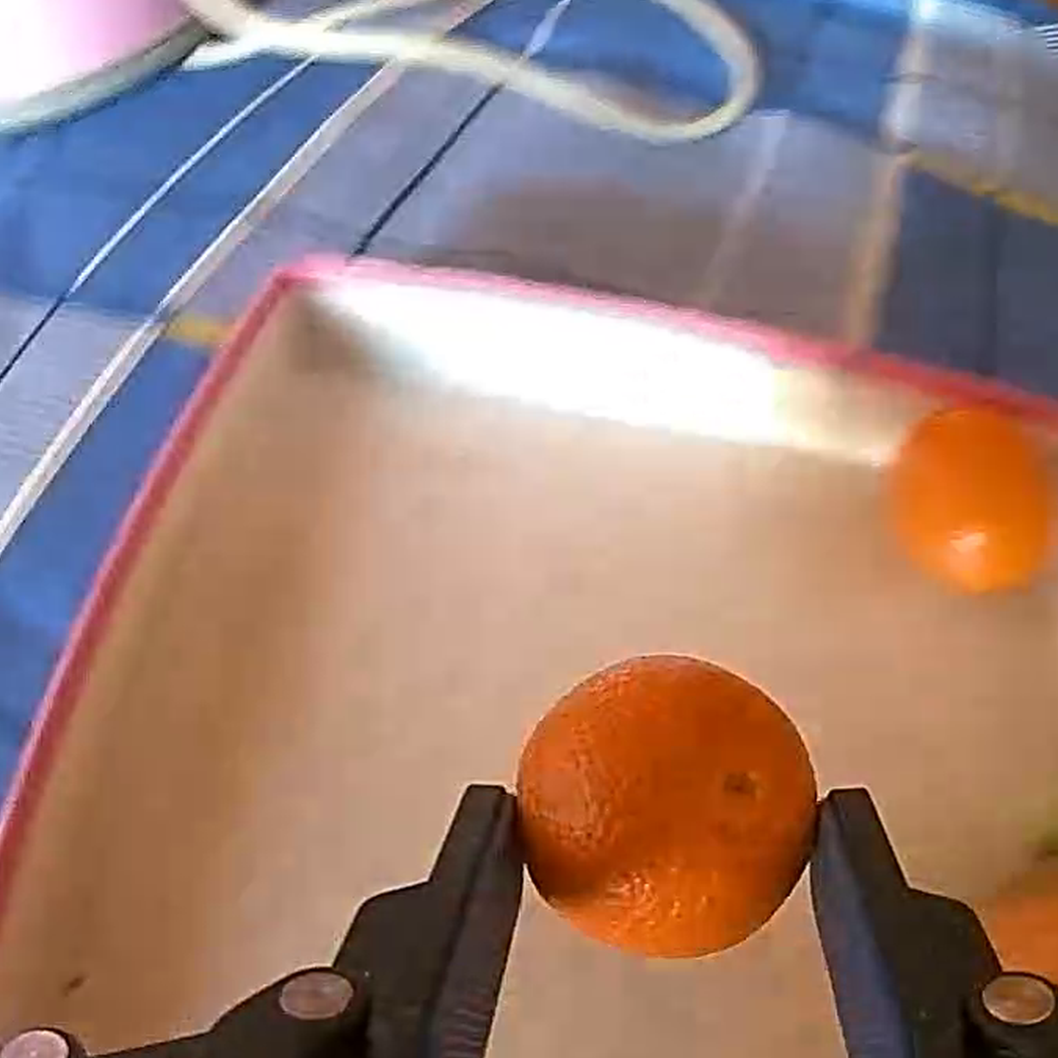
Measured point to point, the pink-rimmed tray at 422,503 and the orange fruit at 666,793 are 4.4 in apart.
For the orange fruit at 666,793, the width is 1.4 in.
